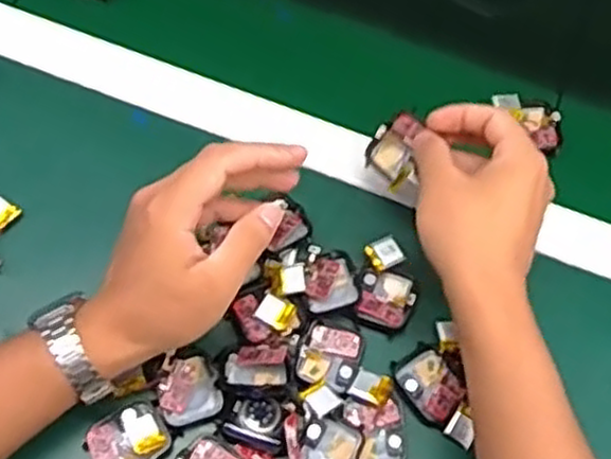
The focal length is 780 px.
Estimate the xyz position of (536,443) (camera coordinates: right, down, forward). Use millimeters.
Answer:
(114, 106, 389)

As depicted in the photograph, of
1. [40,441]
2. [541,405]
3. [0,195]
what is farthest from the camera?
[0,195]

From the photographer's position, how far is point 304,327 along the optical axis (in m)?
0.48

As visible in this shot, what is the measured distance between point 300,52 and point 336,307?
0.781 ft

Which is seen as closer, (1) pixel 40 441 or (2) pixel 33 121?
(1) pixel 40 441

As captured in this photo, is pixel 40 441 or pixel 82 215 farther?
pixel 82 215

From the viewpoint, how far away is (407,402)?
47.0cm

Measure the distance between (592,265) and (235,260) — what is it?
25.8 centimetres

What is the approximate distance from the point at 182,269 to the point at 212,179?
4.9 centimetres

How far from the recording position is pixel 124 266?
15.99 inches

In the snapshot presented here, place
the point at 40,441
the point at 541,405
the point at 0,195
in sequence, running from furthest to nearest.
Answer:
the point at 0,195, the point at 40,441, the point at 541,405

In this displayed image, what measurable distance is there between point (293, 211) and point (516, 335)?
170mm

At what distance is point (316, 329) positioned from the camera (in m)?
0.48

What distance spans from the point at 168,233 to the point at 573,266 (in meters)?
0.28

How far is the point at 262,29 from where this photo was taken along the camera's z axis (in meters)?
0.61

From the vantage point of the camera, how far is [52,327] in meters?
0.41

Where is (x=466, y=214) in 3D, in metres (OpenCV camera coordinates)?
(0.089, -0.008, 0.439)

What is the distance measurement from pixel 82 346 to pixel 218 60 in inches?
11.34

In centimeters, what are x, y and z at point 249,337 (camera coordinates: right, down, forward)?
(-3.4, 6.6, 47.5)

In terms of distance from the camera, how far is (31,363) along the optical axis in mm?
401

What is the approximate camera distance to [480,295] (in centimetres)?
41.8

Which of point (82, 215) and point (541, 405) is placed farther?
point (82, 215)

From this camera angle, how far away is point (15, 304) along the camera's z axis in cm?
49.7
